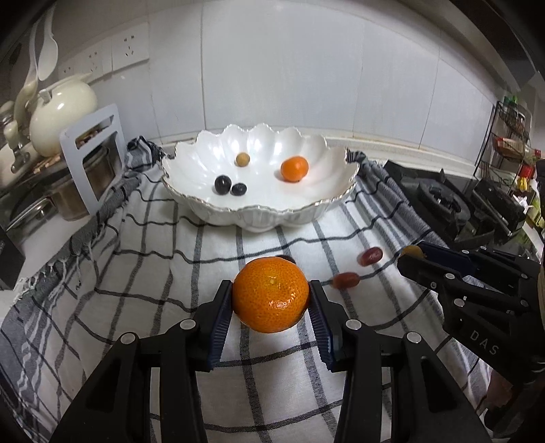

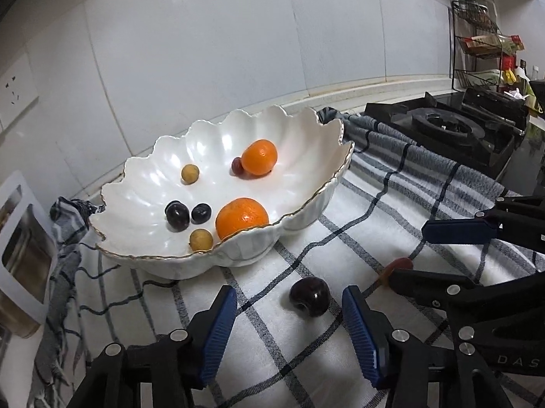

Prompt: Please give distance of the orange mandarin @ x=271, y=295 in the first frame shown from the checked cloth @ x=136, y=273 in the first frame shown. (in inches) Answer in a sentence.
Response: They're about 7.6 inches apart.

